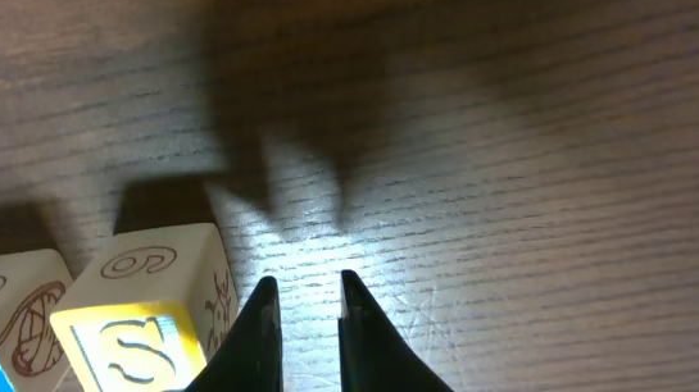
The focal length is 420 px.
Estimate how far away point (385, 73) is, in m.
0.094
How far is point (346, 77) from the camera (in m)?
0.095
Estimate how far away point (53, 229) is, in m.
0.112
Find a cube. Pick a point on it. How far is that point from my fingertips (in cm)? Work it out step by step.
Where the fingertips would meet: at (297, 312), depth ≈ 9.5 cm
Cube: at (144, 314), depth ≈ 8.5 cm
Ahead = object depth - fingertip depth = 8.5 - 9.5 = -1.0 cm
Right of the fingertips ≈ -3.1 cm
Down from the fingertips ≈ -0.3 cm
Distance = sqrt(ahead^2 + right^2 + down^2) = sqrt((-1.0)^2 + (-3.1)^2 + (-0.3)^2) = 3.3 cm
